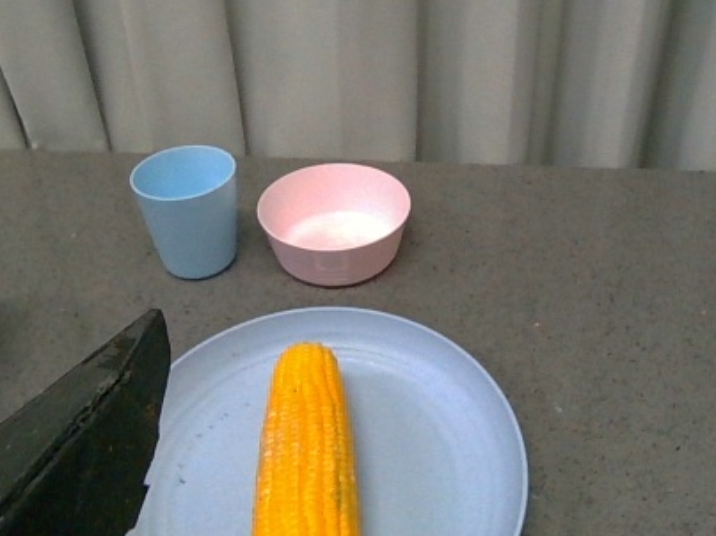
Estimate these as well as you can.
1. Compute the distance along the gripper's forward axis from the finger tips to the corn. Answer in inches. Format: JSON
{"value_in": 5.1}
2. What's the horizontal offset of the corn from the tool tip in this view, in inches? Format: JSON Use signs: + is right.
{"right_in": -1.8}
